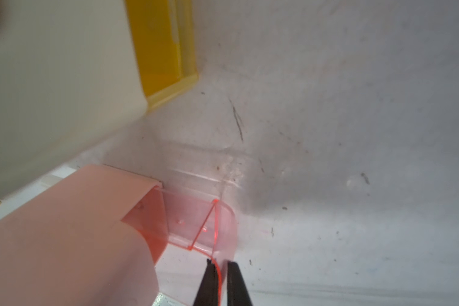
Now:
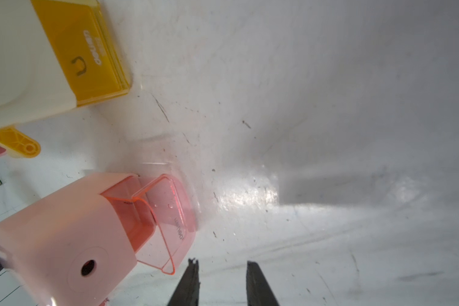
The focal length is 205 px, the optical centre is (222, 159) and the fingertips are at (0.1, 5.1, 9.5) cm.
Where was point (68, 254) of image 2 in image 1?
out of view
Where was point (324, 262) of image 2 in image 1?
out of view
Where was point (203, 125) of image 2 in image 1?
[298, 160]
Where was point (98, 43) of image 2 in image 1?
[173, 0]
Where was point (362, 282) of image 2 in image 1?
out of view
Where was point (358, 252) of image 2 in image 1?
out of view
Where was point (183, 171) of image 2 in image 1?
[237, 197]
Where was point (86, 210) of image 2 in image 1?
[115, 253]
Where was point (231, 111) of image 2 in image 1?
[352, 158]
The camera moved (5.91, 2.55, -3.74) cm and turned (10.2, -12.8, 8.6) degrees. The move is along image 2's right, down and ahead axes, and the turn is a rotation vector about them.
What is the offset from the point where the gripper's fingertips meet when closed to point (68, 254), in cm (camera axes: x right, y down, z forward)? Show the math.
Match in image 1: out of view, so can't triangulate
Depth ≈ 10.7 cm
Right of the camera ≈ -8.1 cm
Down from the camera ≈ 4.7 cm
Offset = (right, down, depth) - fingertips = (-8.1, 4.7, 10.7) - (0.1, 5.1, 9.5) = (-8.2, -0.4, 1.2) cm
Between the fingers? no
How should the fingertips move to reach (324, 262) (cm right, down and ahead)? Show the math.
Match in image 1: out of view, so can't triangulate
Depth ≈ 11.1 cm
Right of the camera ≈ 5.5 cm
Down from the camera ≈ 5.2 cm
Offset = (right, down, depth) - fingertips = (5.5, 5.2, 11.1) - (0.1, 5.1, 9.5) = (5.4, 0.1, 1.6) cm
Between the fingers? no
